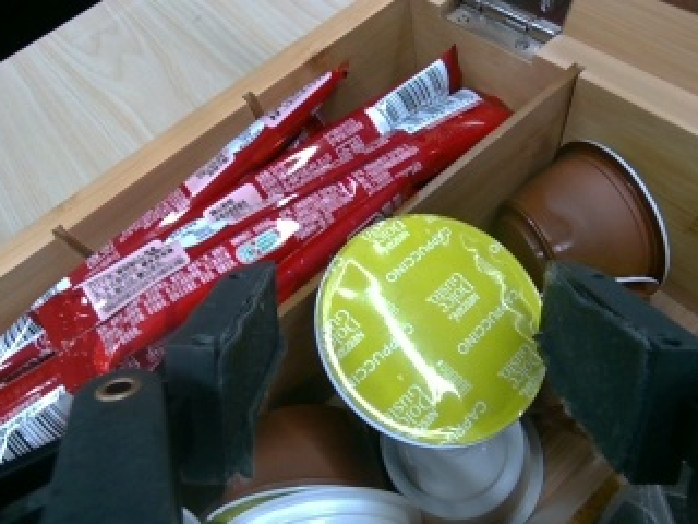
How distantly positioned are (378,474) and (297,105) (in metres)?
0.106

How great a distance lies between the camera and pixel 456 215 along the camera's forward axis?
0.135 metres

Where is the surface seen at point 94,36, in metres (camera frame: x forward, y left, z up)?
(0.333, 0.176, 0.157)

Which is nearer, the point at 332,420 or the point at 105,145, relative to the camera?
the point at 332,420

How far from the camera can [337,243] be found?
121 mm

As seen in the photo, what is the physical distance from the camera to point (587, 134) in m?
0.136

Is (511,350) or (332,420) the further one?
(332,420)

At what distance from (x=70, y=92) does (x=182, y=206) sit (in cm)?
23.0

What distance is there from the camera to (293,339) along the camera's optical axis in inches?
4.71

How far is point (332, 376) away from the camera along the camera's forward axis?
9.9cm

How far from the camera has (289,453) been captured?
11.9 centimetres

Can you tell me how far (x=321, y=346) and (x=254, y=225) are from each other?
0.039 meters

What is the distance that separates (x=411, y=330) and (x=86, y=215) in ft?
0.339

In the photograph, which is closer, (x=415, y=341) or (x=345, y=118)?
(x=415, y=341)

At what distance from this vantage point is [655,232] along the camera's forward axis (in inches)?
4.77

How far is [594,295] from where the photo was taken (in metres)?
0.074

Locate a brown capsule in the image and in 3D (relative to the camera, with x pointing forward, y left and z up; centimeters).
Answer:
(581, 212), at (12.8, -6.4, 1.4)

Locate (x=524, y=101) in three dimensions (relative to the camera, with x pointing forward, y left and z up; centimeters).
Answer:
(14.9, -5.6, 5.1)
